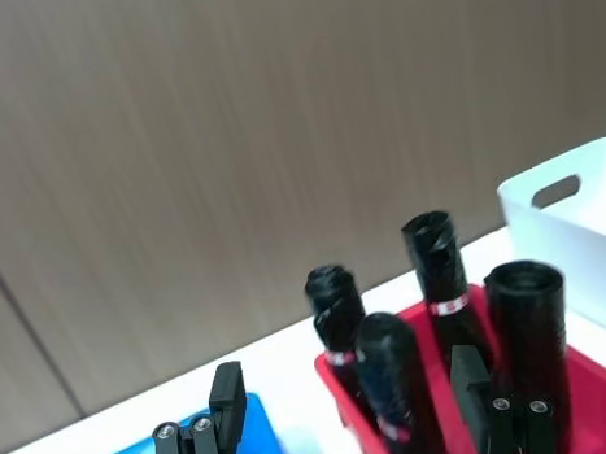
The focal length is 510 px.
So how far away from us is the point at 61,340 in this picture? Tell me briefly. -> About 54.9 cm from the camera.
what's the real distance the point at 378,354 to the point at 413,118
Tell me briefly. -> Approximately 36.9 cm.
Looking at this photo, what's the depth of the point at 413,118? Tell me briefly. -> Its depth is about 60.1 cm.
